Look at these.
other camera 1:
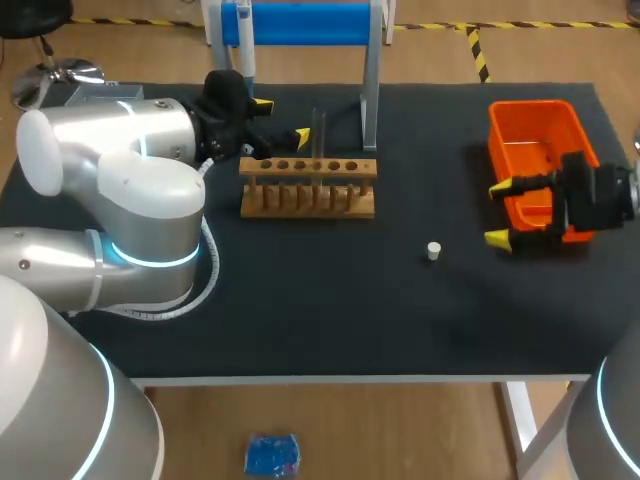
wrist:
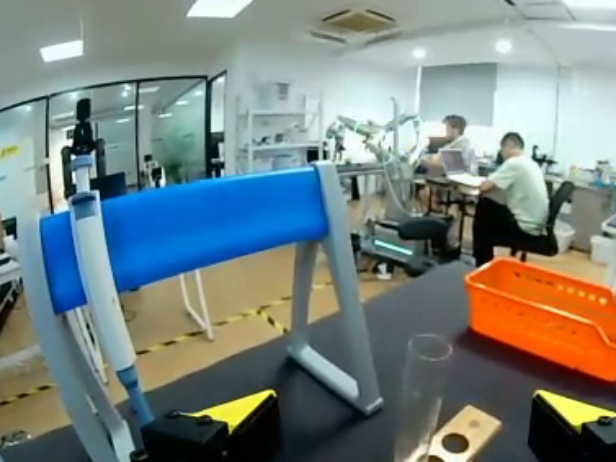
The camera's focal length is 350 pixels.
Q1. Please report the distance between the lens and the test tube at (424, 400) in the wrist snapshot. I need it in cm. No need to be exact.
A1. ~14 centimeters.

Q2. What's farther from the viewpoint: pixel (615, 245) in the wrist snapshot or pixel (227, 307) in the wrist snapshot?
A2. Pixel (227, 307) in the wrist snapshot.

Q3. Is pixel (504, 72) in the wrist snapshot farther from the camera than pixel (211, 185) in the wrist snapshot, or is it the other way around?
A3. Pixel (504, 72) in the wrist snapshot.

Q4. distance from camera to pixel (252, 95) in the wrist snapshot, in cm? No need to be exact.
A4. ~469 centimeters.

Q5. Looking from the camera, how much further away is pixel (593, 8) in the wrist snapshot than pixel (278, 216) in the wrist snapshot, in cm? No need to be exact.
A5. ~164 centimeters.

